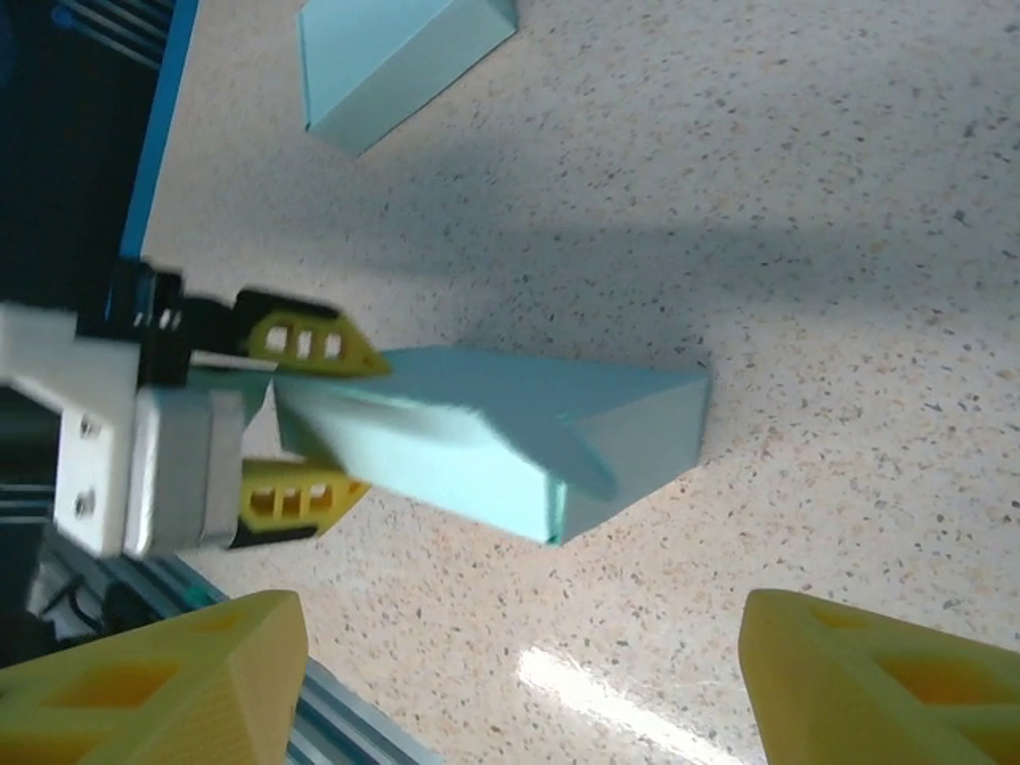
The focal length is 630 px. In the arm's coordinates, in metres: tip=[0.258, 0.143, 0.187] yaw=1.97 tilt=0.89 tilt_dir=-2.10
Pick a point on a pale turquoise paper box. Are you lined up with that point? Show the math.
Pale turquoise paper box: at (376, 56)
Spot straight below the gripper: (803, 560)
Error right in the picture ≈ -0.200 m
Error up in the picture ≈ 0.290 m
Picture right, in the arm's axes = (cos(yaw), sin(yaw)) = (cos(1.97), sin(1.97)) = (-0.389, 0.921)
Picture up, in the arm's axes = (-sin(yaw), cos(yaw)) = (-0.921, -0.389)
Move = error right × picture right + error up × picture up = -0.200 × (-0.389, 0.921) + 0.290 × (-0.921, -0.389) = (-0.189, -0.297) m
Goal = tip + move = (0.258, 0.143) + (-0.189, -0.297) = (0.069, -0.154) m
Distance to move = √((-0.189)² + (-0.297)²) = 0.352 m
Lined up (within 0.02 m)? 0.352 ≥ 0.02, so no
